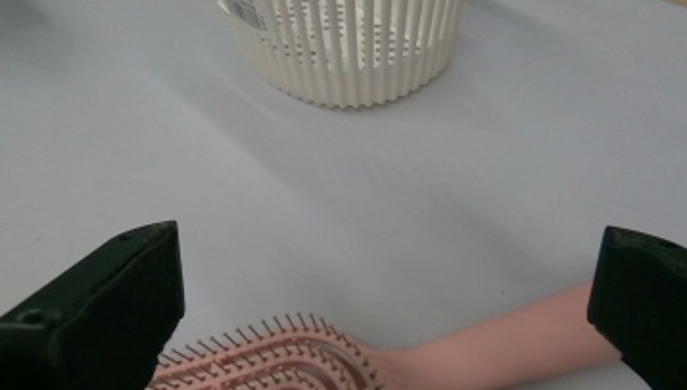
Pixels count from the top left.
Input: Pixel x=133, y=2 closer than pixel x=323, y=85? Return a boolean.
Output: False
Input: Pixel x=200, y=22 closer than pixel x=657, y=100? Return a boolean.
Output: False
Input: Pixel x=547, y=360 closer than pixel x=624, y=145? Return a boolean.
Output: True
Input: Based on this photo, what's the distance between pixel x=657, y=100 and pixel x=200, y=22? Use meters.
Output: 0.293 m
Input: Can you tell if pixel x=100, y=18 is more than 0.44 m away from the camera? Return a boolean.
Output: False
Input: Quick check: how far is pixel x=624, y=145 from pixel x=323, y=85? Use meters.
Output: 0.159 m
